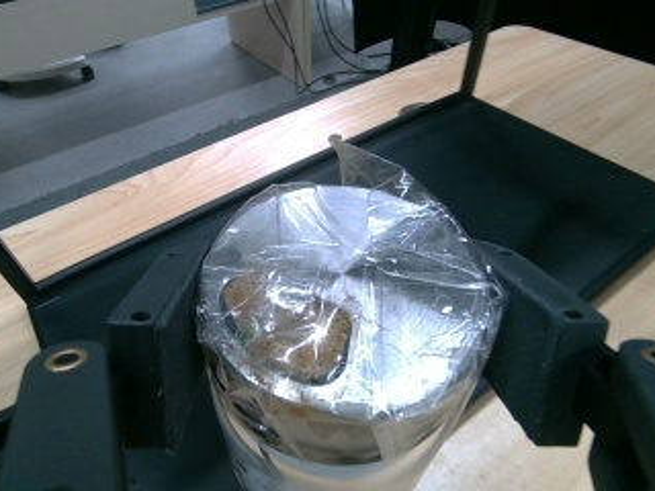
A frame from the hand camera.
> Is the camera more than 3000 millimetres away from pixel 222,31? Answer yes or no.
no
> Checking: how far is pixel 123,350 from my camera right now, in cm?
6.6 centimetres
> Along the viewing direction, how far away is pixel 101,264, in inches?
10.6 inches
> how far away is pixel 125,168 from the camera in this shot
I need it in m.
1.420 metres
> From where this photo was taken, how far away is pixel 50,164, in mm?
1428 millimetres
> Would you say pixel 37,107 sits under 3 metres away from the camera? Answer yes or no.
yes
